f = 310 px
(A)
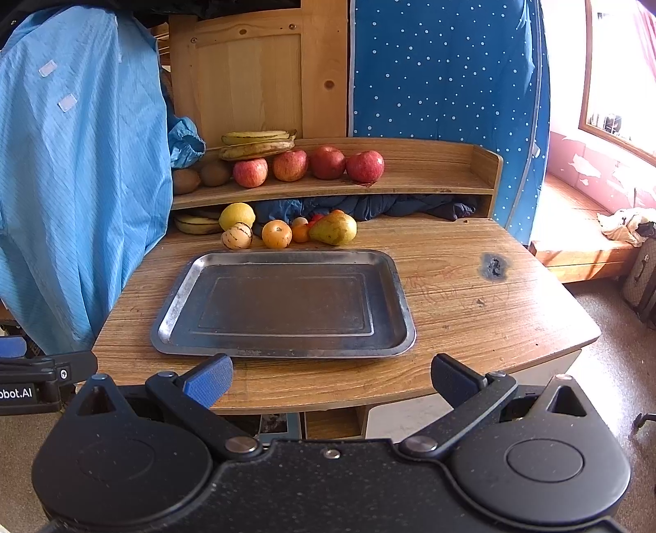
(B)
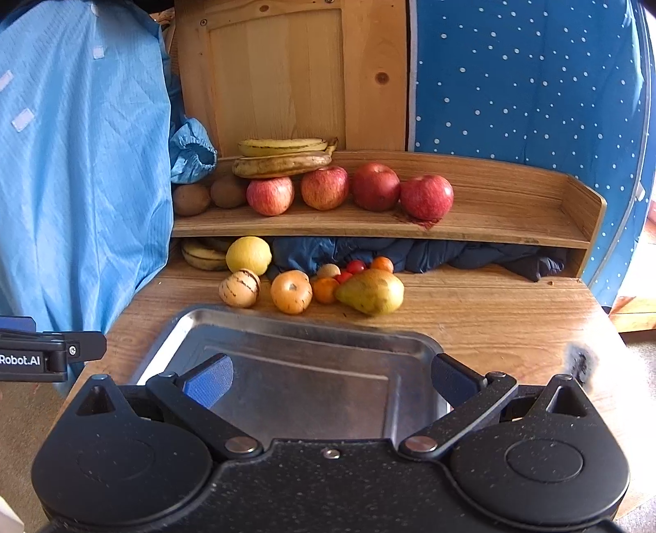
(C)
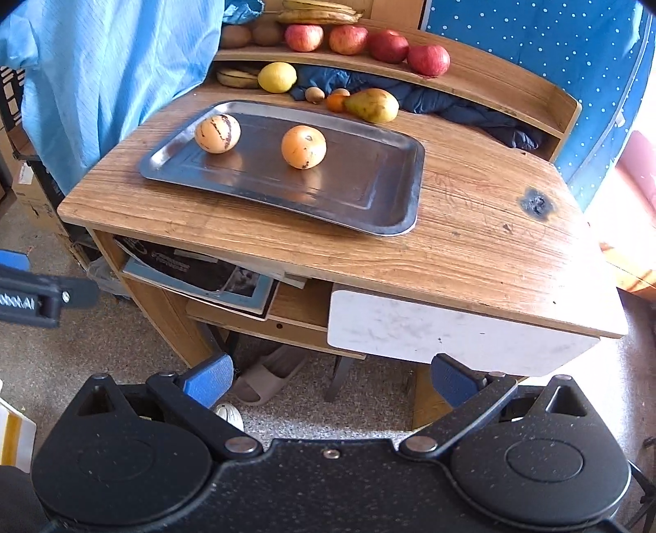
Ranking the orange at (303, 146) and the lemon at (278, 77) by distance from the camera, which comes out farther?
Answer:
lemon
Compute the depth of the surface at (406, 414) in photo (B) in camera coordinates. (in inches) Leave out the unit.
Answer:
9.9
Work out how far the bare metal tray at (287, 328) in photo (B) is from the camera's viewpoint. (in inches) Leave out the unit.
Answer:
13.0
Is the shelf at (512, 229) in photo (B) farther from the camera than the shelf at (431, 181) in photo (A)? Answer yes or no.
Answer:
No.
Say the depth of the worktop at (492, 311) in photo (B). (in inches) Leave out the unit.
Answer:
13.6
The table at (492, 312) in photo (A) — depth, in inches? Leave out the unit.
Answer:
14.6
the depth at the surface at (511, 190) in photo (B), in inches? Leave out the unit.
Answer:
16.5
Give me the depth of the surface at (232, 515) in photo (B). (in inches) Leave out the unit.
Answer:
1.4
